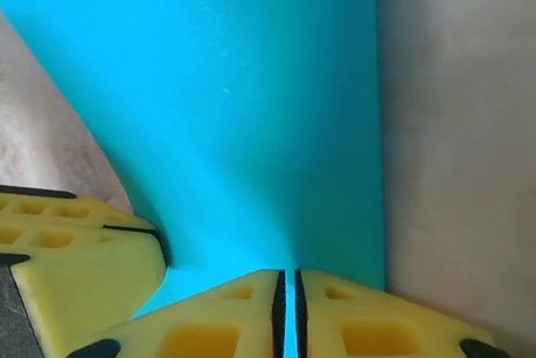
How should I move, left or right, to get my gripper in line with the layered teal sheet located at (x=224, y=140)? Left!
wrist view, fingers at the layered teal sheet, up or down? Shift up.
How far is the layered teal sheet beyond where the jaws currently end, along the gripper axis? I'd say 21 mm.
